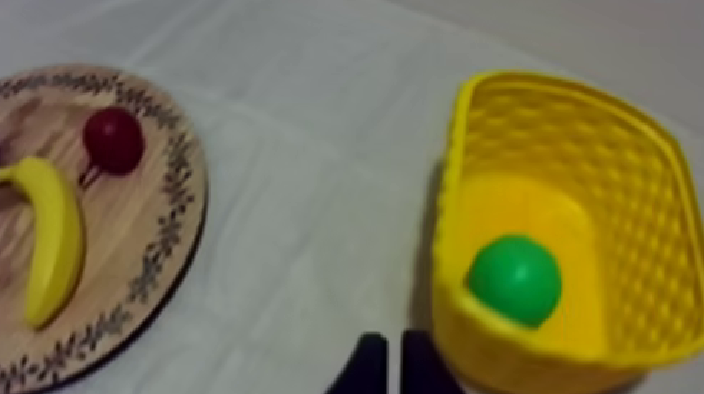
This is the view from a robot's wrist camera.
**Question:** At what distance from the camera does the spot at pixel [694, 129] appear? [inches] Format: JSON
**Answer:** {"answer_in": 20.3}

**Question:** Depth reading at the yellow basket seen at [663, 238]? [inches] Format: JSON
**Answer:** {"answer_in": 13.4}

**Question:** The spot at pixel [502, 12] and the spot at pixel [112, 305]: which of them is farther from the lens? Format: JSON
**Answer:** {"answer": "spot at pixel [502, 12]"}

